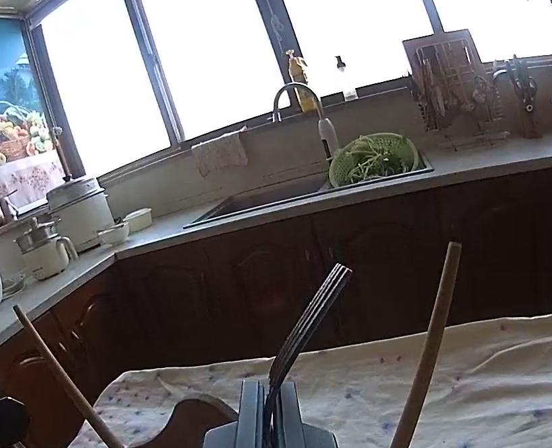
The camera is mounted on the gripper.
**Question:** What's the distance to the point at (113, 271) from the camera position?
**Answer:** approx. 1.36 m

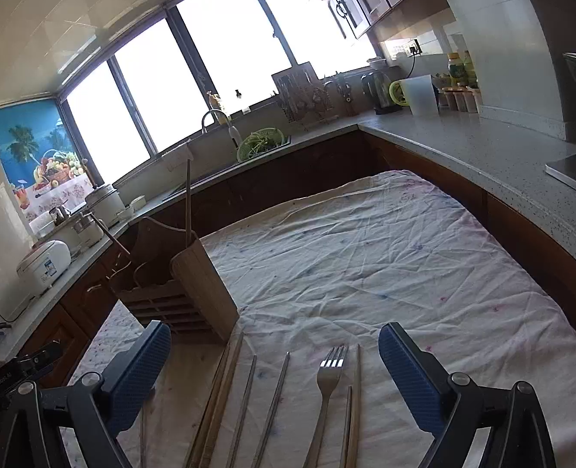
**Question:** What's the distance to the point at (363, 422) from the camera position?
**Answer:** approx. 0.18 m

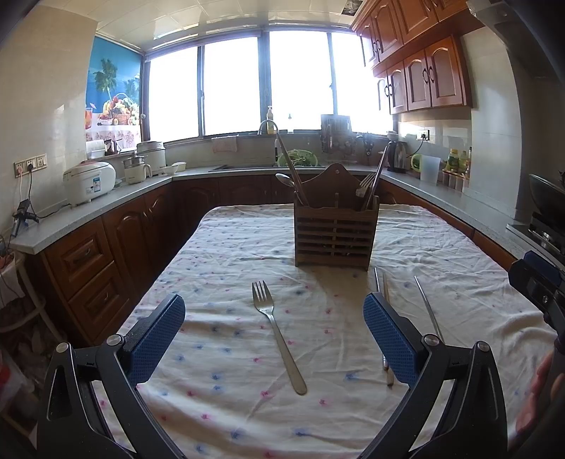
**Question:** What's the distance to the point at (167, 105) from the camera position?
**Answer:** approx. 1.86 m

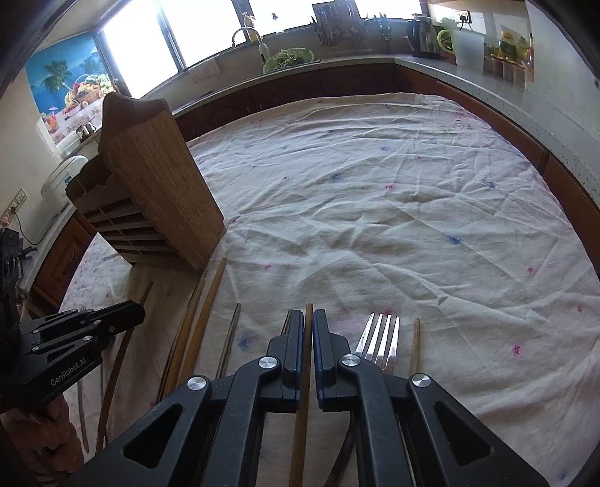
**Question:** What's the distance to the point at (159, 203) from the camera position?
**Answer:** approx. 0.14 m

